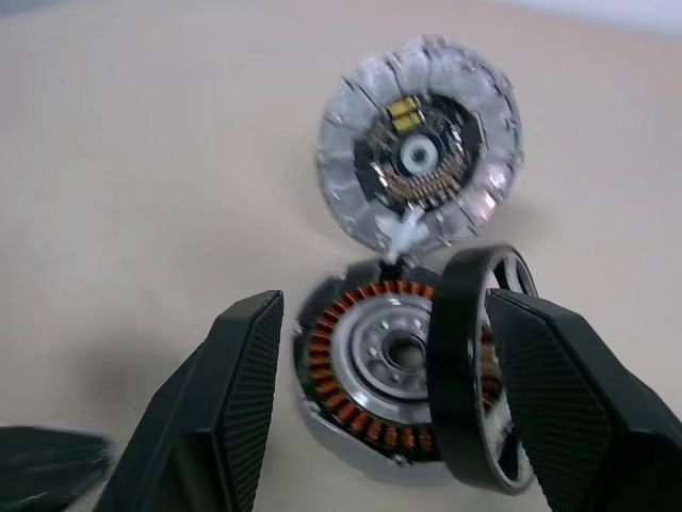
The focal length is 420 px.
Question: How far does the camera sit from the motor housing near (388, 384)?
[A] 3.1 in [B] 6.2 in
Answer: B

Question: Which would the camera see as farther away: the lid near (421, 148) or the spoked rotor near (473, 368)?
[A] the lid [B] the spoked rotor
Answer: A

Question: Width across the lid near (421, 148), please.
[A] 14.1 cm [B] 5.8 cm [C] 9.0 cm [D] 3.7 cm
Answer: C

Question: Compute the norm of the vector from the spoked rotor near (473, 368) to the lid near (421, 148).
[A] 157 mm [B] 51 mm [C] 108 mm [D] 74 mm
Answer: C

